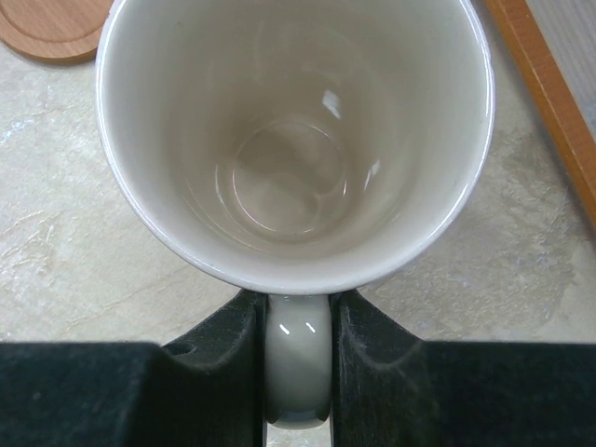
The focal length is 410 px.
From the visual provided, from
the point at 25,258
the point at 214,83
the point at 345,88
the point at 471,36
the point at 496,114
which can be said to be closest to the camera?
the point at 471,36

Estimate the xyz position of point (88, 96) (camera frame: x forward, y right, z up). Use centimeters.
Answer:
(23.8, -12.3, 7.5)

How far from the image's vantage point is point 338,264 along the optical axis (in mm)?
100

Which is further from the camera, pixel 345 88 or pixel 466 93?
pixel 345 88

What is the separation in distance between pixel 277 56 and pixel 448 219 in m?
0.088

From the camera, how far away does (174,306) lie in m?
0.232

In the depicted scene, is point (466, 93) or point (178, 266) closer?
point (466, 93)

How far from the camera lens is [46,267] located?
230mm

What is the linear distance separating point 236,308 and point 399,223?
5.2 centimetres

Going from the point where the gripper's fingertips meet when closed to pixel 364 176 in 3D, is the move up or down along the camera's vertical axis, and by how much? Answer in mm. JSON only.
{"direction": "up", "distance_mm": 39}

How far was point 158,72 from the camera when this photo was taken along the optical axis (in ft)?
0.354

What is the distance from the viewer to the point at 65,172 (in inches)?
9.24

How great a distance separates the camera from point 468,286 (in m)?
0.242

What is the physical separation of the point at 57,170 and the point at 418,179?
20.8cm

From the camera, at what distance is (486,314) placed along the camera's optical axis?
0.241 meters

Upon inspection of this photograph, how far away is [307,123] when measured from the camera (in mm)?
203

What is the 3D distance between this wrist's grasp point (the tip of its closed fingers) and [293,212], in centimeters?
6.6

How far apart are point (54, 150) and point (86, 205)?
37mm

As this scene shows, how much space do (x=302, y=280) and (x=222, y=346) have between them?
0.083 ft

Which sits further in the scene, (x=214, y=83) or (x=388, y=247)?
(x=214, y=83)

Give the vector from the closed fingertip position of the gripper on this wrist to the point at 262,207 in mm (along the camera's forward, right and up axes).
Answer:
(60, -19, 26)

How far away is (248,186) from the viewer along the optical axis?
0.679 feet

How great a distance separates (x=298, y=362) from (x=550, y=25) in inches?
10.79

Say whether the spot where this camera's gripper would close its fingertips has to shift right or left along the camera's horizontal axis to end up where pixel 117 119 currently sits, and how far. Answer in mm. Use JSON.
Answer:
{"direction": "left", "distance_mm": 41}

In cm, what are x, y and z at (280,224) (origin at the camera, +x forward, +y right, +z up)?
(21.0, -0.9, -0.1)

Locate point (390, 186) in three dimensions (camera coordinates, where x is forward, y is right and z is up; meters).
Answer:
(0.154, 0.035, 0.014)

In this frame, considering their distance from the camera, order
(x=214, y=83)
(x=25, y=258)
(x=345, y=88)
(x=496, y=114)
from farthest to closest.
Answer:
(x=496, y=114) → (x=25, y=258) → (x=345, y=88) → (x=214, y=83)
